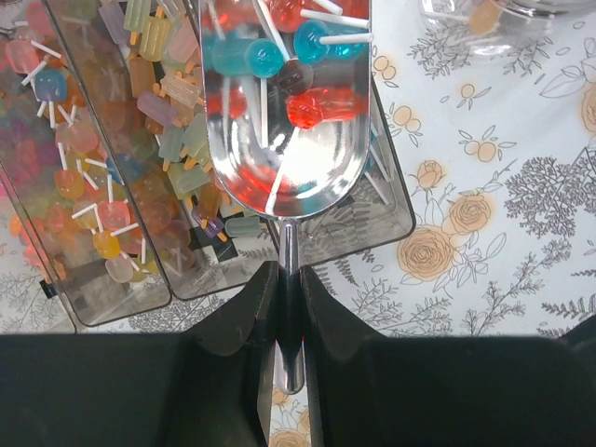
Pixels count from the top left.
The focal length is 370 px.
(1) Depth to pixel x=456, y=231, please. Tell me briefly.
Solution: Looks like 25.8 cm.
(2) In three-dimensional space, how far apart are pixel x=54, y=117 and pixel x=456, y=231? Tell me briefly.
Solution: Looks like 30.6 cm.
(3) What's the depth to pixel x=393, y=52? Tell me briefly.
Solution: Depth: 23.6 cm.
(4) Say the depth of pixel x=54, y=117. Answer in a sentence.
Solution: That's 26.9 cm.
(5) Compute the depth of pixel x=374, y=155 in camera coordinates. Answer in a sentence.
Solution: It's 25.2 cm away.
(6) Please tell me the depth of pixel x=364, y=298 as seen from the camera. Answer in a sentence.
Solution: I'd say 28.1 cm.
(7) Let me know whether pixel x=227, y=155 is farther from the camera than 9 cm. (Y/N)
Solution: Y
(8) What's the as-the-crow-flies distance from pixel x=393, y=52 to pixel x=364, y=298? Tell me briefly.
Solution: approx 17.4 cm
